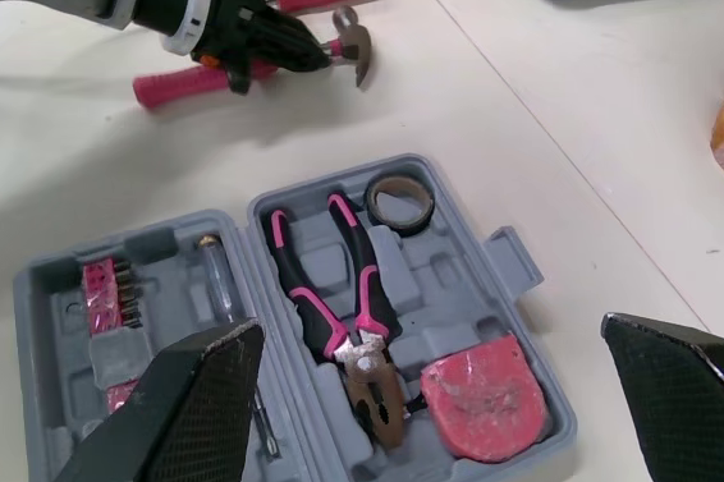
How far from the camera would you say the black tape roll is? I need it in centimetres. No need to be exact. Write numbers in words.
thirty-two centimetres
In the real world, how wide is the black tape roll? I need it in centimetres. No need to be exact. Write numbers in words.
four centimetres
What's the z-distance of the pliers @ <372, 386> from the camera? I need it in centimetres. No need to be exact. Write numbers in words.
twenty-five centimetres
